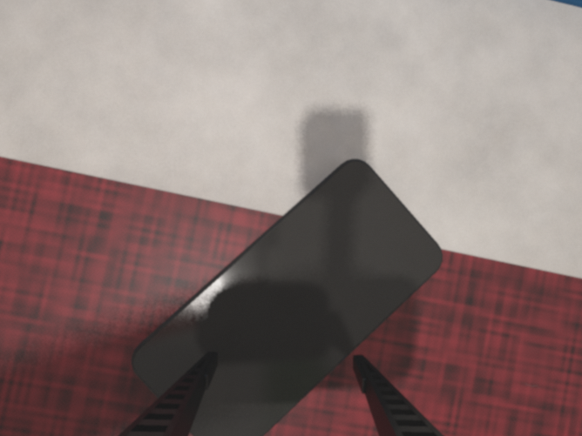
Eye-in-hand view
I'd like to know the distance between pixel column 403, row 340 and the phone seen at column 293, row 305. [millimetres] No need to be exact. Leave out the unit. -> 67
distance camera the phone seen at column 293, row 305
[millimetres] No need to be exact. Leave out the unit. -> 143
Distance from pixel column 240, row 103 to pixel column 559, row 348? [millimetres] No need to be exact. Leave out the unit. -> 227
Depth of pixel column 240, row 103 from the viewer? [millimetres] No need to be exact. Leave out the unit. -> 154
